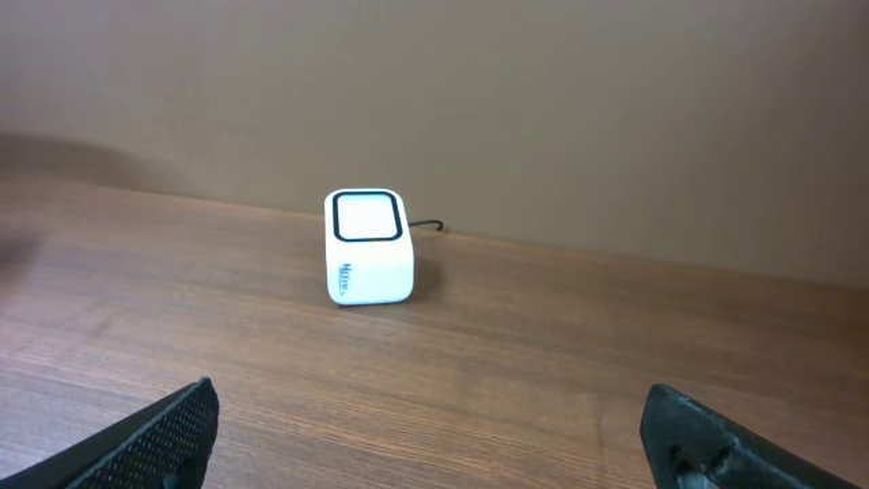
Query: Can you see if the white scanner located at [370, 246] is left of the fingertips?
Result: Yes
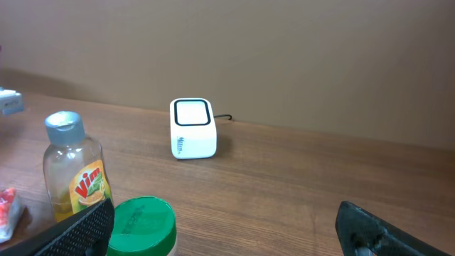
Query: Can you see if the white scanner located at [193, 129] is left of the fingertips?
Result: Yes
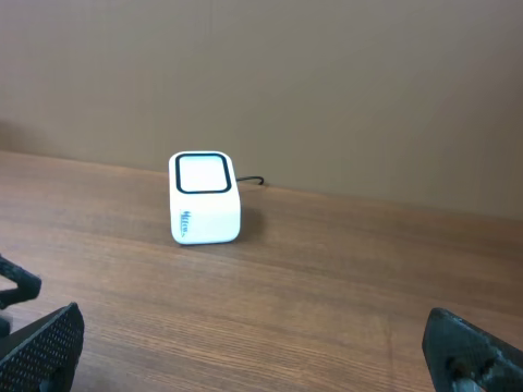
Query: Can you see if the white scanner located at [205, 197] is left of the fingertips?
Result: Yes
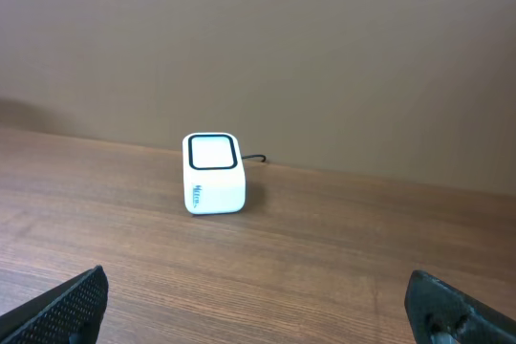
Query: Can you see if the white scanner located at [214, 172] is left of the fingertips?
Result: Yes
